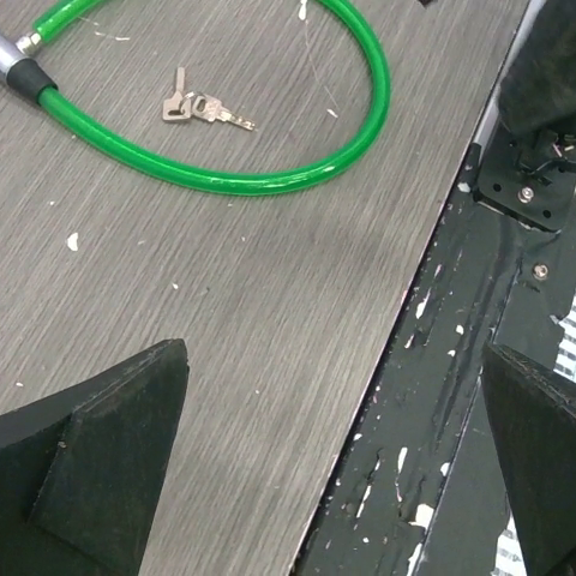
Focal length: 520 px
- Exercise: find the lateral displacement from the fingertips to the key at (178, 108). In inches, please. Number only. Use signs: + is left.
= 3.9
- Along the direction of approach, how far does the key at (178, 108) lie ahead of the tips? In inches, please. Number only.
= 8.5
